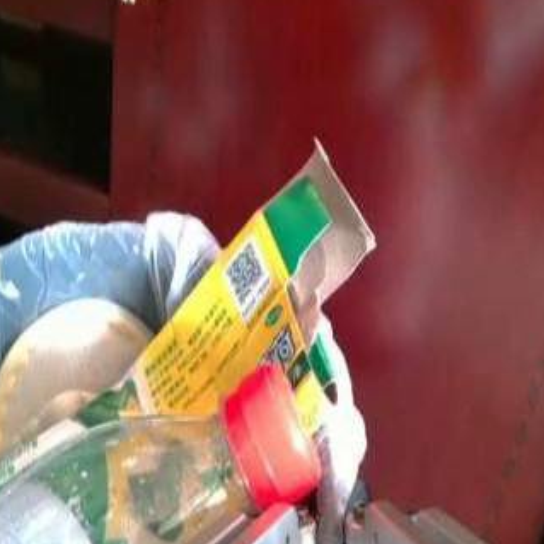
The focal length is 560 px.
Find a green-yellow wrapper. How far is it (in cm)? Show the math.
Location: (234, 307)
Endpoints: (201, 279), (306, 367)
Size in pixels = √((306 − 201)² + (367 − 279)²) = 137 px
True size ≈ 5.4 cm
Distance = focal length × true size / size in pixels = 560 × 5.4 / 137 = 22.1 cm
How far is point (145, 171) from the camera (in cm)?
50.9
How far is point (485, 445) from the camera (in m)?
0.488
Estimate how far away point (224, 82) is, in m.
0.463
